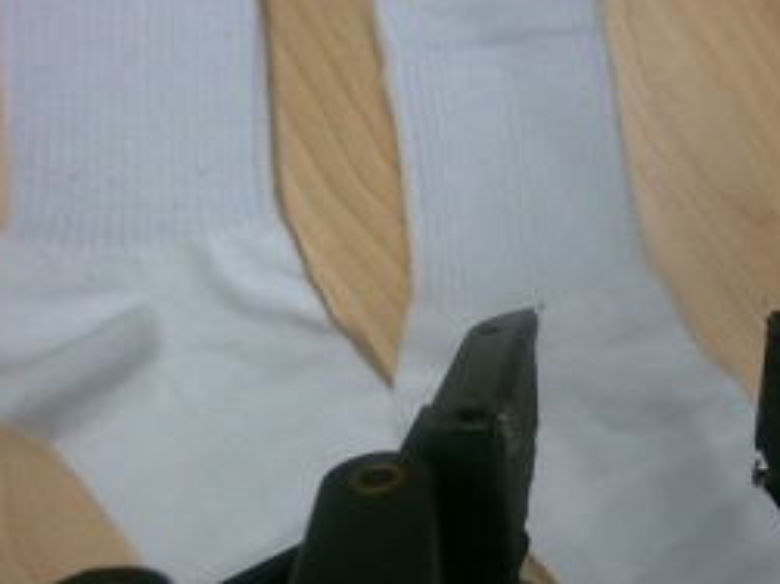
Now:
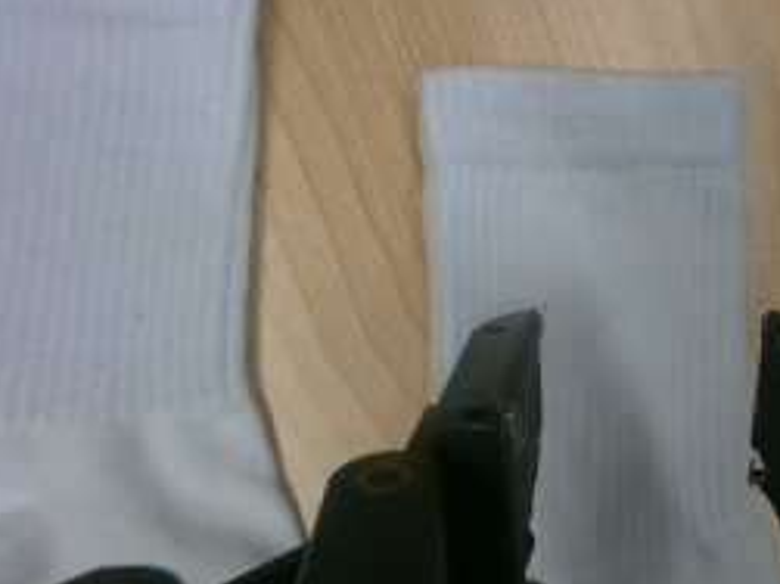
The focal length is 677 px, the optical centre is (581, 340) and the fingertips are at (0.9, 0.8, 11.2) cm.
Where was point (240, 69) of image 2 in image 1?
[249, 4]
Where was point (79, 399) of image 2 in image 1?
[166, 229]
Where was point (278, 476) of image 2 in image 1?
[307, 274]
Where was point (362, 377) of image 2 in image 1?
[357, 202]
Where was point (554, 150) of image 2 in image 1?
[470, 34]
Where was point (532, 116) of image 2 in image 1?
[452, 9]
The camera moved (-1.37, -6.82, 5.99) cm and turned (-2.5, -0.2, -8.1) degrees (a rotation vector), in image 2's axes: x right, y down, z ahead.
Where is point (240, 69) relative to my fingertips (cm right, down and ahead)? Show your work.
Match in image 1: (249, 4)
Lens distortion: small
Corrected for the turn = (249, 4) rotated by (2.5, 0.2, 8.1) degrees = (298, -78)
Shift in y = -78 - 69 = -147 px
Pixels from centre = -78 - 340 = -418 px
Depth = (focal length * move down - pixels from centre * move ahead) / shift = (677 * (-6.82) - (-418) * 5.99) / (-147) = (-4617.14 - (-2503.82)) / (-147) = -2113.32 / (-147) = 14.4 cm
Right of the camera = (x - centre x) * depth / focal length = (240 - 581) * 14.4 / 677 = -7.3 cm
Down from the camera = (y - centre y) * depth / focal length = (69 - 340) * 14.4 / 677 = -5.8 cm
Offset = (right, down, depth) - fingertips = (-7.3, -5.8, 14.4) - (0.9, 0.8, 11.2) = (-8.2, -6.6, 3.2) cm
Is that point where the fingertips would close? no
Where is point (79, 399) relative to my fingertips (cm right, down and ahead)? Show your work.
Match in image 1: (166, 229)
Lens distortion: small
Corrected for the turn = (166, 229) rotated by (2.5, 0.2, 8.1) degrees = (187, 141)
Shift in y = 141 - 399 = -258 px
Pixels from centre = 141 - 340 = -199 px
Depth = (focal length * move down - pixels from centre * move ahead) / shift = (677 * (-6.82) - (-199) * 5.99) / (-258) = (-4617.14 - (-1192.01)) / (-258) = -3425.13 / (-258) = 13.3 cm
Right of the camera = (x - centre x) * depth / focal length = (79 - 581) * 13.3 / 677 = -9.9 cm
Down from the camera = (y - centre y) * depth / focal length = (399 - 340) * 13.3 / 677 = 1.2 cm
Offset = (right, down, depth) - fingertips = (-9.9, 1.2, 13.3) - (0.9, 0.8, 11.2) = (-10.8, 0.4, 2.1) cm
Is that point where the fingertips would close? no
